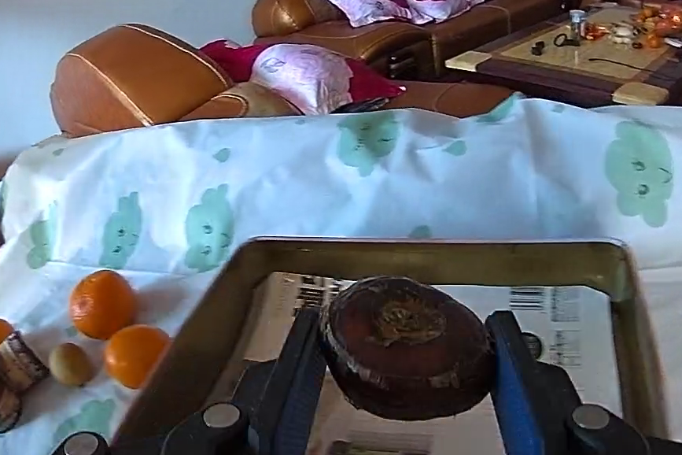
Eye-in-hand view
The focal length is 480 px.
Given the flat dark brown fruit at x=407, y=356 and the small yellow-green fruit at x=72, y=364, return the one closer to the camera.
The nearer one is the flat dark brown fruit.
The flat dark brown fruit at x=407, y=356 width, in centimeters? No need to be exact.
Around 4 centimeters, I'd say.
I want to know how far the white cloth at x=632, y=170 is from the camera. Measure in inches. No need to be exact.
Around 10 inches.
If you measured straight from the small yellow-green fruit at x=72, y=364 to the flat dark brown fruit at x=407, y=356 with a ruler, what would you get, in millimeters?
It's about 238 millimeters.
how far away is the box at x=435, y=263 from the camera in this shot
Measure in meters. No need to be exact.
The depth is 0.24 meters.
